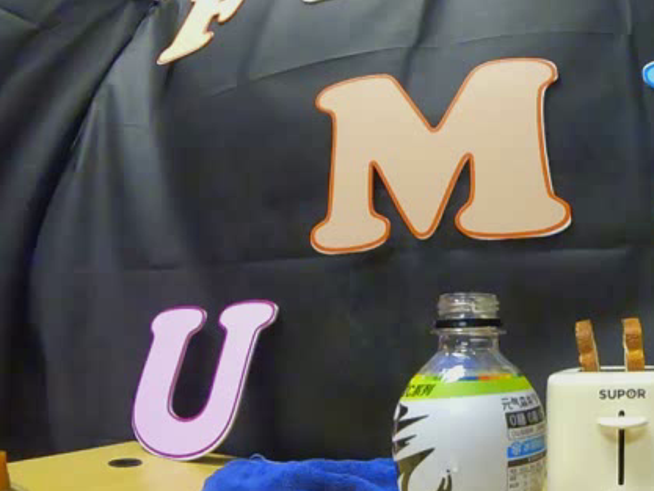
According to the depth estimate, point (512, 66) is 70.8 centimetres from the camera.
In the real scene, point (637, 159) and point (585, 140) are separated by 7.8 centimetres, point to point.
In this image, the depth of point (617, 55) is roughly 63.9 centimetres.
